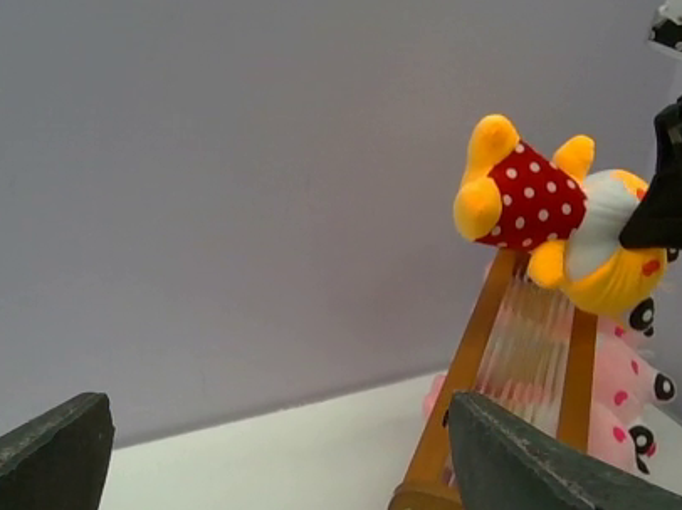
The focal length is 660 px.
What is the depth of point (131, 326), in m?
0.759
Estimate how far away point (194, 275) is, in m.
0.759
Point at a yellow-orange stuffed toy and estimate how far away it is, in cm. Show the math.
Position in the image: (523, 200)
Edge pixels: (469, 150), (662, 274)
Apparent size = √((662 - 469)² + (274 - 150)²) = 229 px
True size ≈ 18.1 cm
Distance from the camera = focal length · true size / apparent size = 660 · 18.1 / 229 = 52.2 cm
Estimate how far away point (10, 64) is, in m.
0.577
